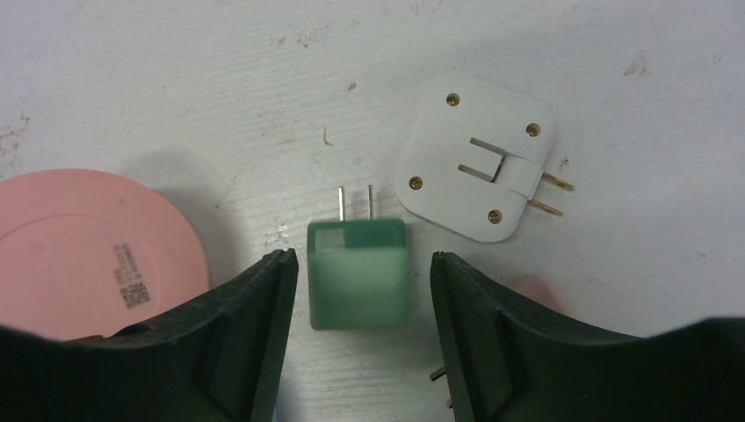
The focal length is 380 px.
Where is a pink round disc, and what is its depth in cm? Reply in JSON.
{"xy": [79, 251], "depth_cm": 15.2}
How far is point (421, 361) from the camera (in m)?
0.174
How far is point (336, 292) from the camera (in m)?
0.154
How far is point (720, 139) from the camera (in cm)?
16.4
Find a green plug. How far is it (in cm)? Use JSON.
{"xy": [356, 277], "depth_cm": 15.3}
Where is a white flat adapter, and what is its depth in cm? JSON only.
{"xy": [479, 167], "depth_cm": 16.1}
